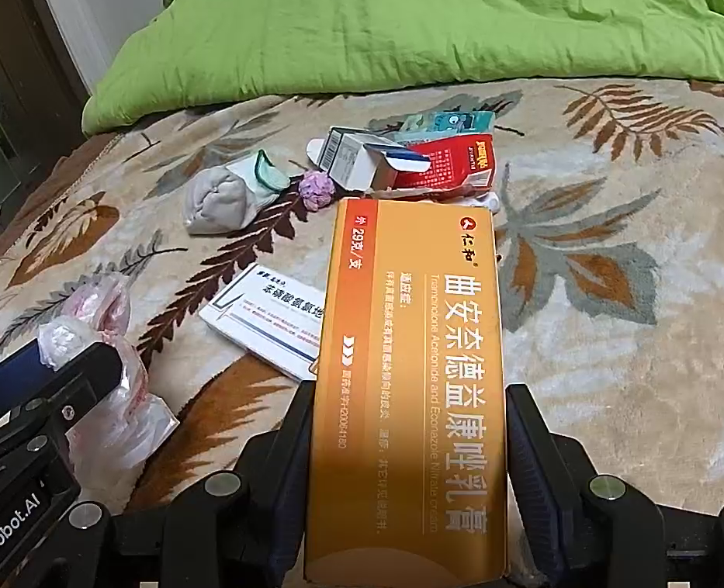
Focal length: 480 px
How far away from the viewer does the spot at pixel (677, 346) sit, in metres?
0.19
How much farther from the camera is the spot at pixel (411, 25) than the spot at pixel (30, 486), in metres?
0.37
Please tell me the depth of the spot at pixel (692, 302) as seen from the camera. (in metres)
0.20
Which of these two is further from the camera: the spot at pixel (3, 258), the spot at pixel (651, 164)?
spot at pixel (3, 258)
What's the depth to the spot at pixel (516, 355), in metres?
0.22
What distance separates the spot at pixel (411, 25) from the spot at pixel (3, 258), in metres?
0.59
